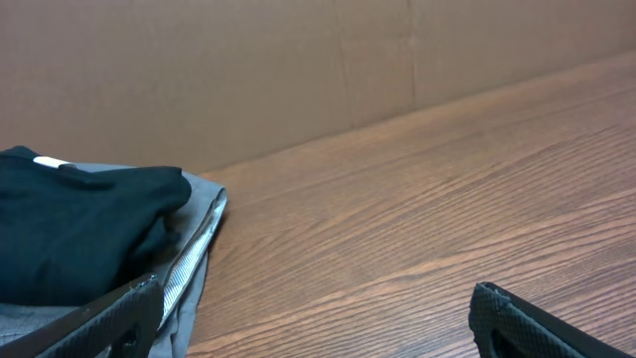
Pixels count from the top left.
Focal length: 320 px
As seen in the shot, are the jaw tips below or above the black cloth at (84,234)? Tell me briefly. In the shot, the jaw tips are below the black cloth at (84,234).
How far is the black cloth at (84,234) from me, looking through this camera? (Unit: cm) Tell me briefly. It's about 26.5 cm away.
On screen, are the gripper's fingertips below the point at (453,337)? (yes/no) No.
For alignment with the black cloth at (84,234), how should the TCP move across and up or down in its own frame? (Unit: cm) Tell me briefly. It's 19.4 cm left and 8.5 cm down.
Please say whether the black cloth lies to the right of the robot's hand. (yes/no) no
